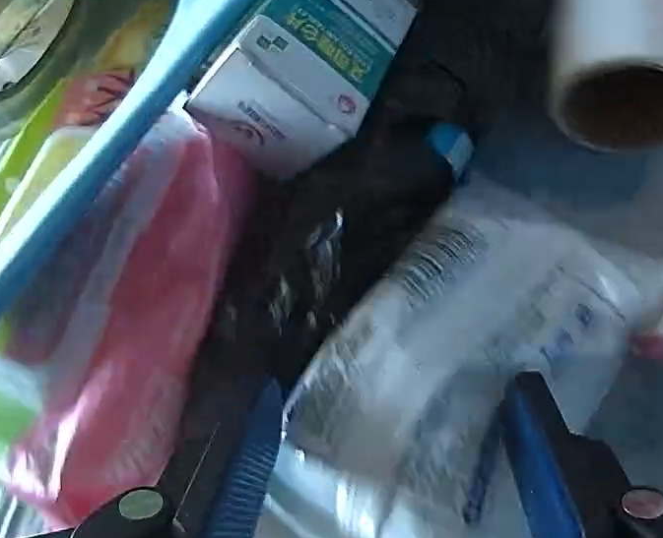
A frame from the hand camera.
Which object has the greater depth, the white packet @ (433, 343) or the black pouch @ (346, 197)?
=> The black pouch
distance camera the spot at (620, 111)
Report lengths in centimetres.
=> 15.8 centimetres
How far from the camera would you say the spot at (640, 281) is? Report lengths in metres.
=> 0.127 metres
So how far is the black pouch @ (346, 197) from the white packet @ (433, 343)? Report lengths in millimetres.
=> 42 millimetres
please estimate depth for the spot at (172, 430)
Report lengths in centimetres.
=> 14.1 centimetres
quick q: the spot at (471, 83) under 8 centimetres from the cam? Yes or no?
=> No
